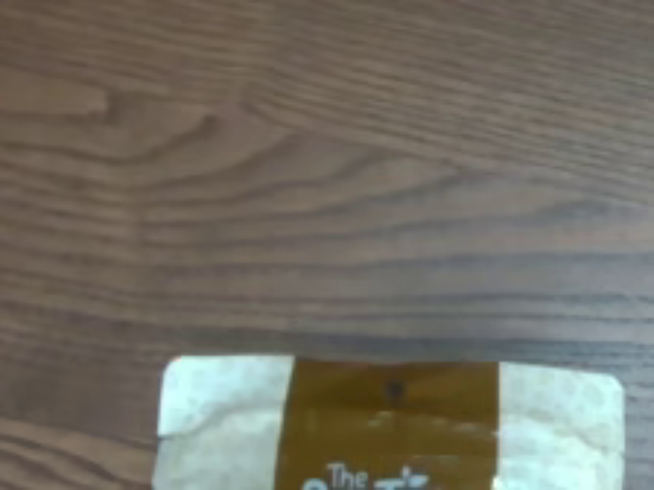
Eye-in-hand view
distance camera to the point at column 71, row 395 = 0.356m
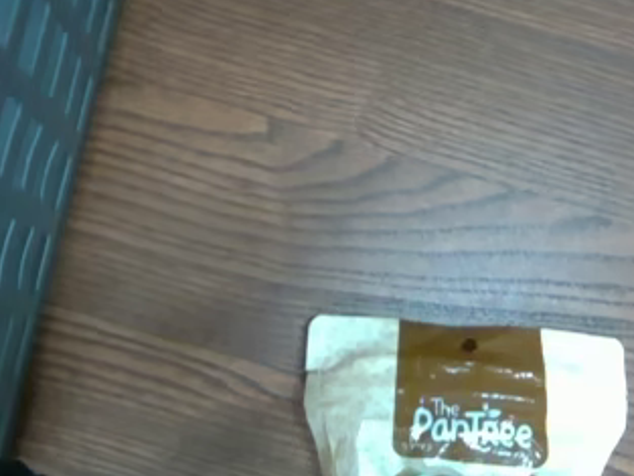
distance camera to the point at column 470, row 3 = 0.359m
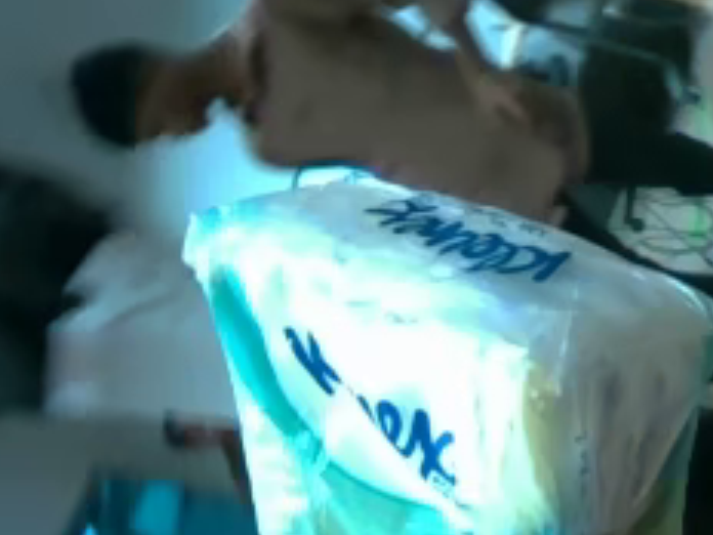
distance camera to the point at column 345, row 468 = 0.115m
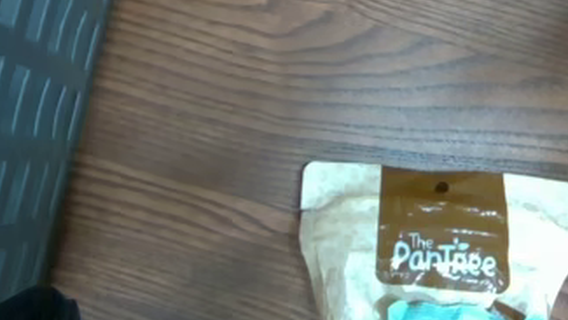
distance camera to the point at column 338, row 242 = 0.304m
